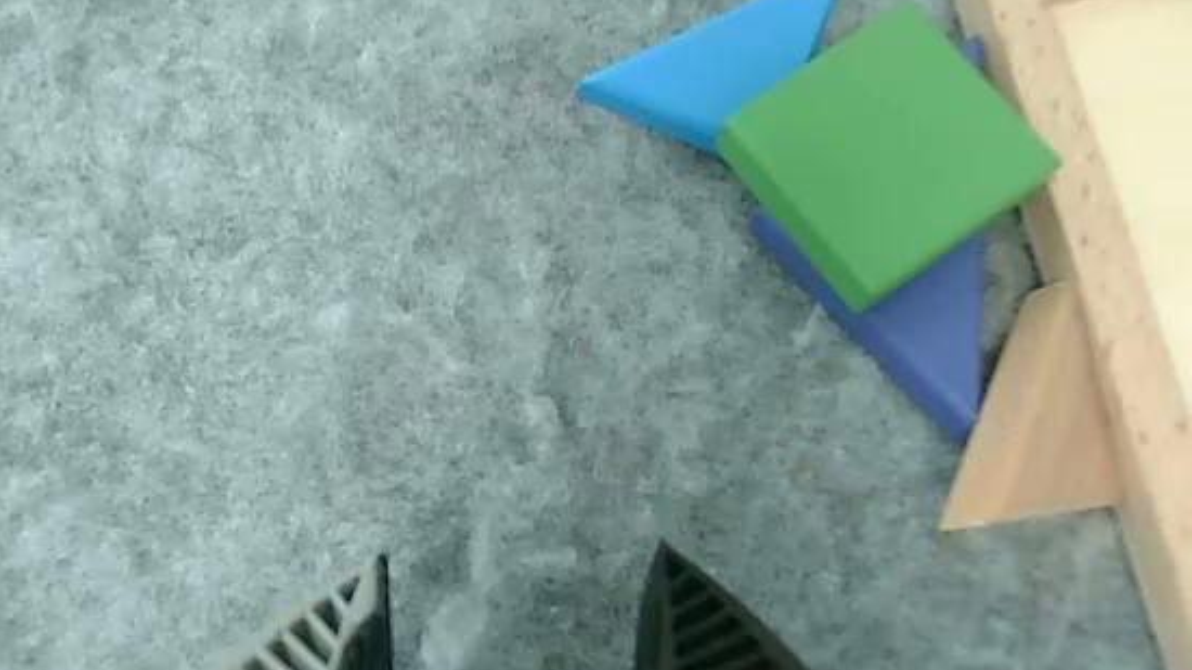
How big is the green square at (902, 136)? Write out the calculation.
Actual span ~ 3.6 cm
Endpoints: (791, 230), (978, 72)
Span in pixels = sqrt((978 - 791)**2 + (230 - 72)**2) = 245 px
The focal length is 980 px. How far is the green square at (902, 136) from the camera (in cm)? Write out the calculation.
Distance from the camera = focal length * actual span / span in pixels = 980 * 3.6 / 245 = 14.4 cm
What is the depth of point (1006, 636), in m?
0.14
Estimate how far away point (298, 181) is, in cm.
16.4
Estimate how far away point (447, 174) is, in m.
0.16
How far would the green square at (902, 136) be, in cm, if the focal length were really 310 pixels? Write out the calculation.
Distance from the camera = focal length * actual span / span in pixels = 310 * 3.6 / 245 = 4.6 cm
